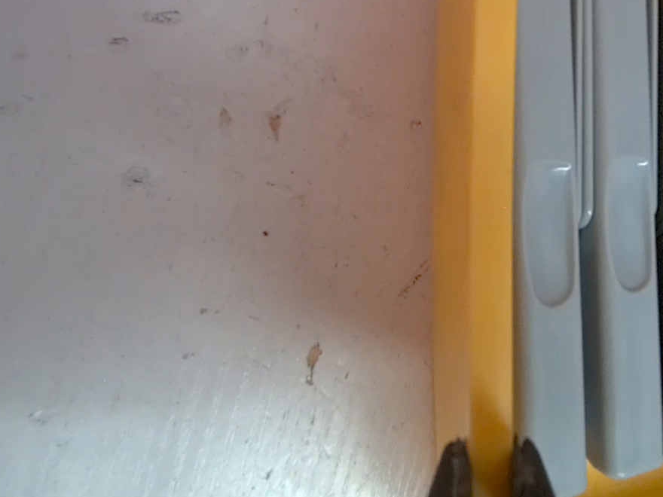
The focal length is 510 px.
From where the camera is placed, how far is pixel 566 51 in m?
0.119

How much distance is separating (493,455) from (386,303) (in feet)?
0.231

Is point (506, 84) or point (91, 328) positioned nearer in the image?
point (506, 84)

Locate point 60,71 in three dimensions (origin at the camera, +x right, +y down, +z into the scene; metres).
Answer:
(-0.059, -0.039, 0.137)

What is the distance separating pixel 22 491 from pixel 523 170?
13.6 centimetres

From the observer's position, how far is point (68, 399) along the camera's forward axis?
5.75 inches

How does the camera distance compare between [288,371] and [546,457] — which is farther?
[288,371]

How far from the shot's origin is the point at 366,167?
5.81 inches

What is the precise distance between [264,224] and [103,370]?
0.048 meters

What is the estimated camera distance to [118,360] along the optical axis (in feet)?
0.480

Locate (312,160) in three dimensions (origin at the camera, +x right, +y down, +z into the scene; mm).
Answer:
(-4, -23, 146)

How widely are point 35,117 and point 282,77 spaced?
0.054 m

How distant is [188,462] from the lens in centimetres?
15.2

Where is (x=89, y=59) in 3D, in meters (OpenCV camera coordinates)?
(-0.054, -0.043, 0.137)

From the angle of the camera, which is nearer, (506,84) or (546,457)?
(506,84)

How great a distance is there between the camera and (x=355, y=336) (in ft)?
0.503

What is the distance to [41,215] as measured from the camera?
14.0 centimetres

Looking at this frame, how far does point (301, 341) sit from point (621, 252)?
0.302 feet

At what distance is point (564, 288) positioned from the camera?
124mm

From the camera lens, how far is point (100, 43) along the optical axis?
137mm

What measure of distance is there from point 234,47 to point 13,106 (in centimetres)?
4.8
